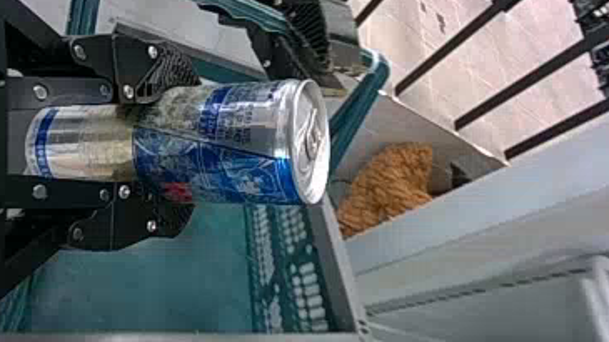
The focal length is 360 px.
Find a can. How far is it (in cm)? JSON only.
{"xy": [226, 144], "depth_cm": 13.5}
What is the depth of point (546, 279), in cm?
28.5
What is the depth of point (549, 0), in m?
3.427
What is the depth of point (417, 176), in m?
1.226
